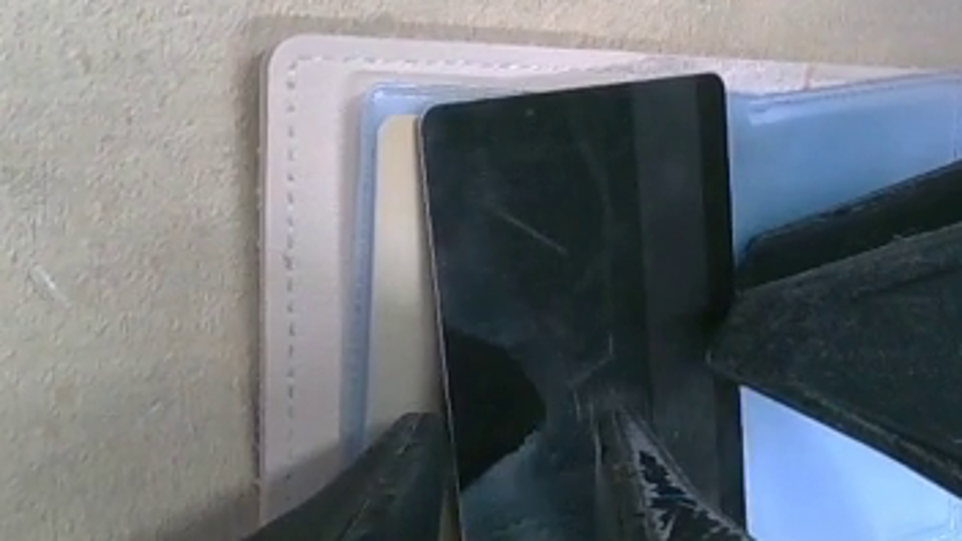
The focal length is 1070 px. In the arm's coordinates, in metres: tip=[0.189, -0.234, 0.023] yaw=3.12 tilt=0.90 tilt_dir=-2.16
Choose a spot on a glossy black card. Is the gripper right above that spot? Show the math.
Glossy black card: pixel (578, 203)
Where the gripper would land: (477, 418)
Gap right in the image ≈ 0.016 m
Gap up in the image ≈ 0.030 m
Image right, in the arm's axes = (cos(yaw), sin(yaw)) = (cos(3.12), sin(3.12)) = (-1.000, 0.022)
Image up, in the arm's axes = (-sin(yaw), cos(yaw)) = (-0.022, -1.000)
Move = gap right · image right + gap up · image up = 0.016 · (-1.000, 0.022) + 0.030 · (-0.022, -1.000) = (-0.017, -0.030) m
Target = tip + move = (0.189, -0.234) + (-0.017, -0.030) = (0.172, -0.264) m
Distance to move = √((-0.017)² + (-0.030)²) = 0.034 m
Lined up (within 0.02 m)? 0.034 ≥ 0.02, so no
